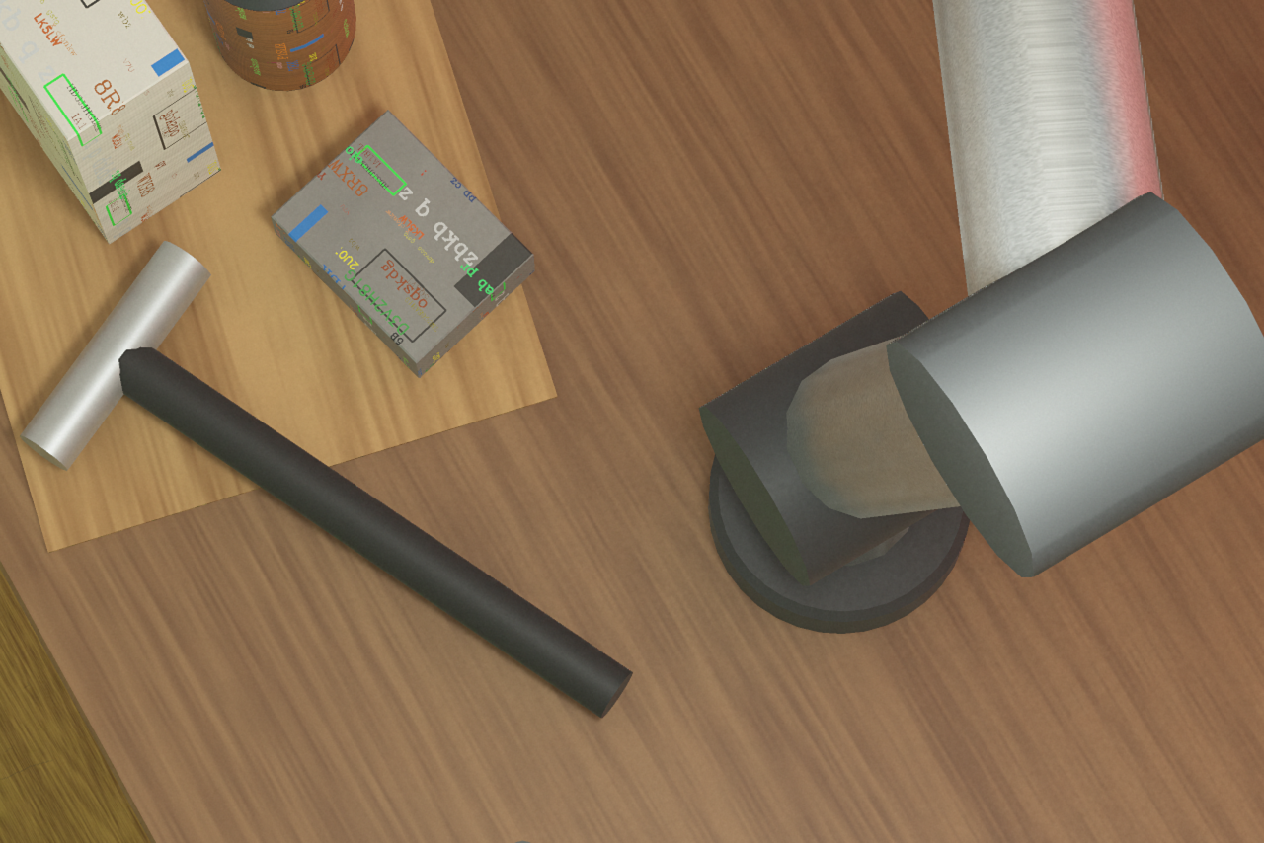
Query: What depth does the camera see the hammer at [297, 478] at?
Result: Around 6.8 feet.
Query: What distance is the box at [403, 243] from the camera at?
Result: 6.8 feet or so.
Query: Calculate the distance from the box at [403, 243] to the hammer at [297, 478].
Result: The distance is about 0.4 feet.
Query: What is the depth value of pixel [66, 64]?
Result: Close to 6.4 feet.
